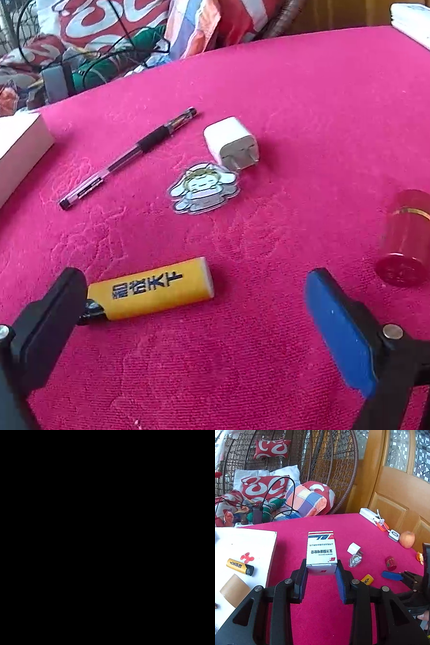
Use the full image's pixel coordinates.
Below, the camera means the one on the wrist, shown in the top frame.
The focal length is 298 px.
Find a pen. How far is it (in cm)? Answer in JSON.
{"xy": [126, 160], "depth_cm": 24.0}
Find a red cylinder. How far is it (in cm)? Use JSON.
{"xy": [408, 237], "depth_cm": 10.5}
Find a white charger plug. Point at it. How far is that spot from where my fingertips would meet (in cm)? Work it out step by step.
Where the fingertips would meet: at (197, 268), depth ~ 12.9 cm
White charger plug: at (232, 144), depth ~ 18.6 cm
Ahead = object depth - fingertip depth = 18.6 - 12.9 = 5.7 cm
Right of the fingertips ~ 2.3 cm
Down from the fingertips ~ -6.4 cm
Straight-line distance = sqrt(ahead**2 + right**2 + down**2) = sqrt(5.7**2 + 2.3**2 + (-6.4)**2) = 8.9 cm
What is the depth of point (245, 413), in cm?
9.7
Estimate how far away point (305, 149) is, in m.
0.20
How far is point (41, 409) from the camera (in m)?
0.11
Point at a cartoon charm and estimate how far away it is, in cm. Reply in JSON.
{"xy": [206, 189], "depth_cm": 17.8}
